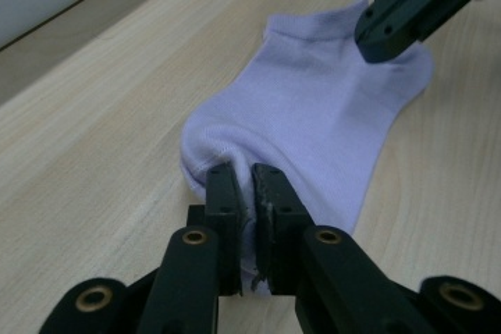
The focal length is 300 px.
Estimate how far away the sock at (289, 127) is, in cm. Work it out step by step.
True size ≈ 8.6 cm
Edges: (233, 82), (365, 189)
Apparent size = sqrt((365 - 233)^2 + (189 - 82)^2) = 170 px
Distance = focal length * true size / apparent size = 300 * 8.6 / 170 = 15.2 cm
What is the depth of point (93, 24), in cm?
18.0
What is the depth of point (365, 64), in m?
0.18
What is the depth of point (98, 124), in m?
0.14
